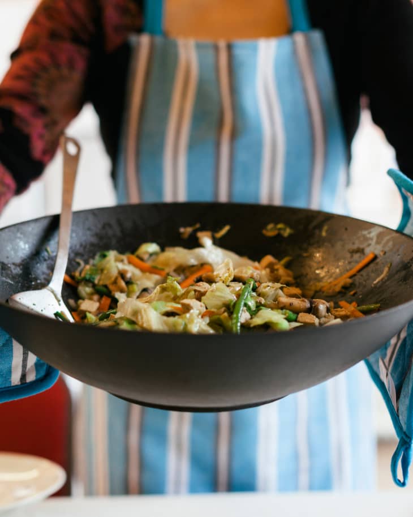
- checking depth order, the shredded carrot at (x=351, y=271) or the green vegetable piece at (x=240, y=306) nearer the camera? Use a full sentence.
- Looking at the shredded carrot at (x=351, y=271) and the green vegetable piece at (x=240, y=306), what sits nearer the lens is the green vegetable piece.
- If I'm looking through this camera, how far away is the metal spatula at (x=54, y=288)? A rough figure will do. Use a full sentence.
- In this image, the depth of the metal spatula at (x=54, y=288) is roughly 28 in.
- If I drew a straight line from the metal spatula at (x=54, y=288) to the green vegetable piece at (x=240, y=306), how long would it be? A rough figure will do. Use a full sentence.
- In the real scene, the metal spatula at (x=54, y=288) and the green vegetable piece at (x=240, y=306) are separated by 6 in, point to point.
